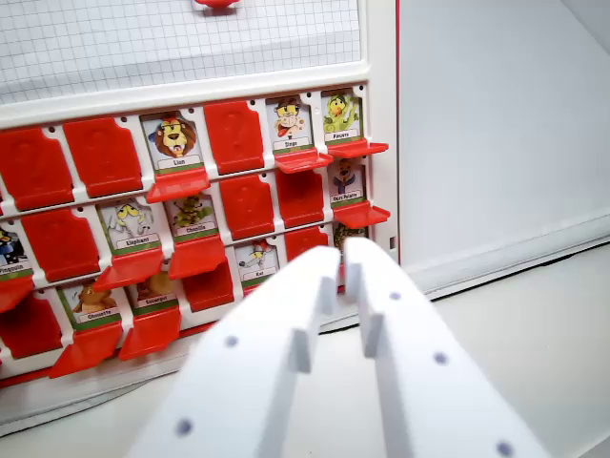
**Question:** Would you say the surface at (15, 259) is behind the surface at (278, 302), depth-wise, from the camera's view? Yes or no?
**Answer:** Yes.

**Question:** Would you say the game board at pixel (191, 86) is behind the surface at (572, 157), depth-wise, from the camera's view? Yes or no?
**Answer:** No.

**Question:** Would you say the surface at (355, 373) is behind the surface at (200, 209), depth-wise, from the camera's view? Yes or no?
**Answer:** Yes.

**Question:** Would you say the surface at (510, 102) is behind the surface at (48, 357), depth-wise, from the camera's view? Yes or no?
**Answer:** Yes.

